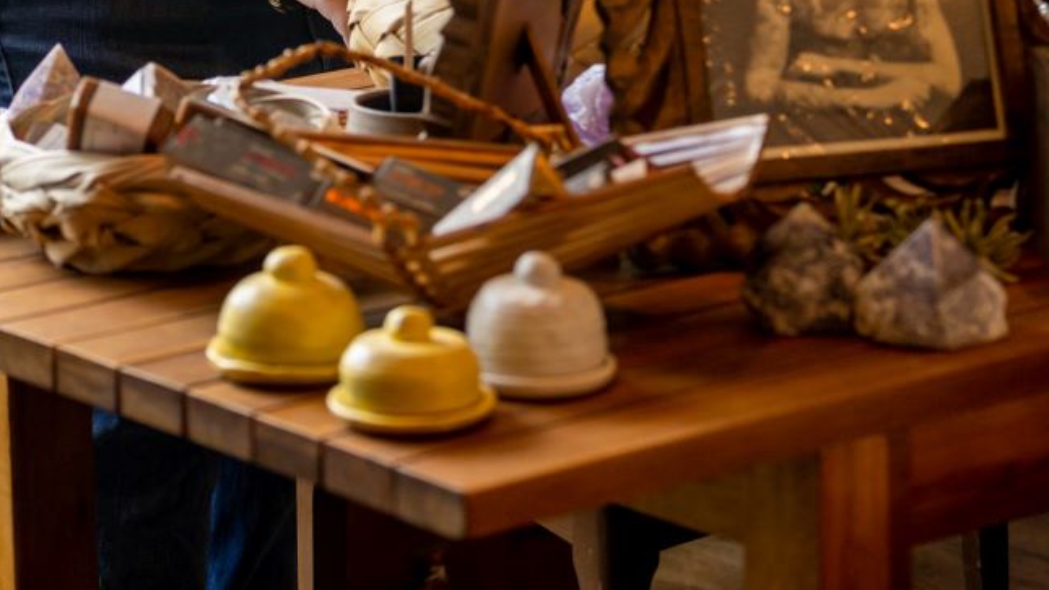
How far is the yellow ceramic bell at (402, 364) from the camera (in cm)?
238.9
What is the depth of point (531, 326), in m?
2.427
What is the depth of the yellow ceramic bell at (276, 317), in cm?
244.9
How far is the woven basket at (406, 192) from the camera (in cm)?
249.7
